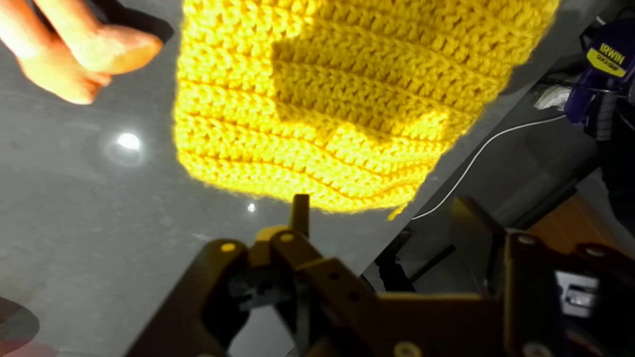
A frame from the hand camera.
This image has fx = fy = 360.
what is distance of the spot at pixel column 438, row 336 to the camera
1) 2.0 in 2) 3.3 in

2) 3.3 in

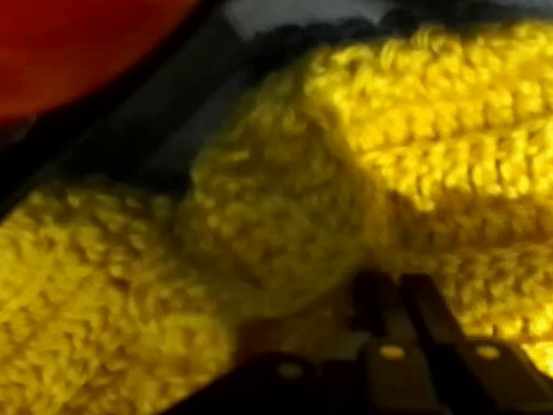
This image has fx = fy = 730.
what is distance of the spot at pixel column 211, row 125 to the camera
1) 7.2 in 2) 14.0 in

1) 7.2 in

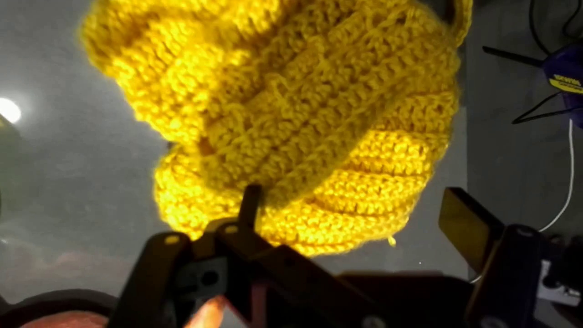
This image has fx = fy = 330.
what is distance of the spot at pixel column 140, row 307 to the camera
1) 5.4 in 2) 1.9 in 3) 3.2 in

3) 3.2 in

